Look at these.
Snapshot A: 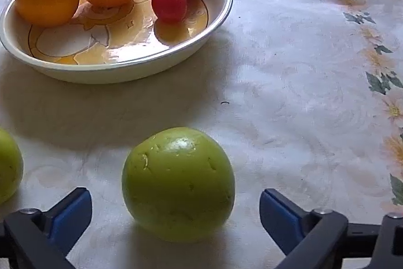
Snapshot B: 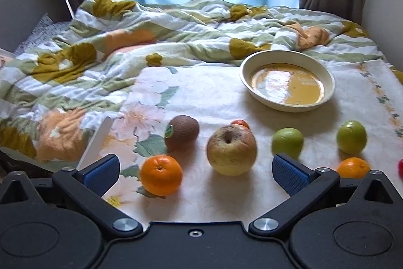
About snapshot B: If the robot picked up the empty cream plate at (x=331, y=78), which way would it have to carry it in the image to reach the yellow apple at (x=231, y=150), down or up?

Down.

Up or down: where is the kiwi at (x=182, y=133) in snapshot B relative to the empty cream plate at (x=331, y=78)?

Down.

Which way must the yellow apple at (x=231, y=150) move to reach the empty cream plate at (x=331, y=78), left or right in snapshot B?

Right.

